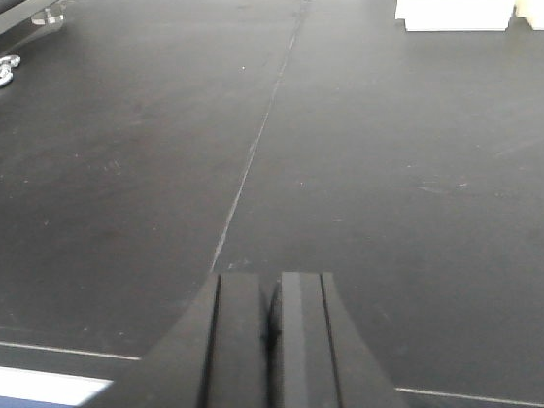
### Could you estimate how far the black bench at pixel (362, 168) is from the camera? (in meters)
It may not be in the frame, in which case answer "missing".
0.39

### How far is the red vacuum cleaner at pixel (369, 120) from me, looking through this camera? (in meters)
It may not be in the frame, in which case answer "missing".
missing

